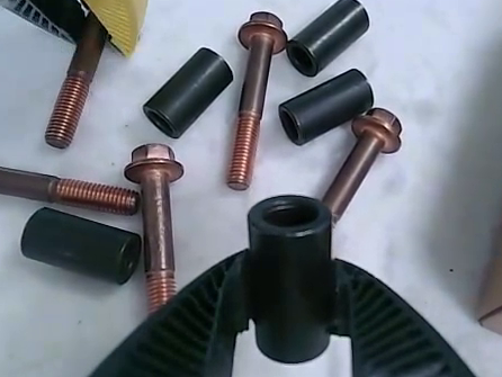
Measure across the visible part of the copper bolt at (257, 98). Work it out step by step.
Physical size ≈ 6.9 cm
Edge pixels: (252, 175), (264, 12)
Apparent size = √((264 − 252)² + (175 − 12)²) = 163 px
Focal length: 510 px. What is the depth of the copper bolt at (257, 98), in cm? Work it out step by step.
Distance from the camera = focal length × physical size ÷ apparent size = 510 × 6.9 ÷ 163 = 21.6 cm
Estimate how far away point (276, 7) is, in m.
0.238
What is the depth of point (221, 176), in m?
0.198
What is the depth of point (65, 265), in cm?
16.7
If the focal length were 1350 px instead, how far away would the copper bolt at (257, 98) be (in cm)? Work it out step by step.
Distance from the camera = focal length × physical size ÷ apparent size = 1350 × 6.9 ÷ 163 = 57.1 cm
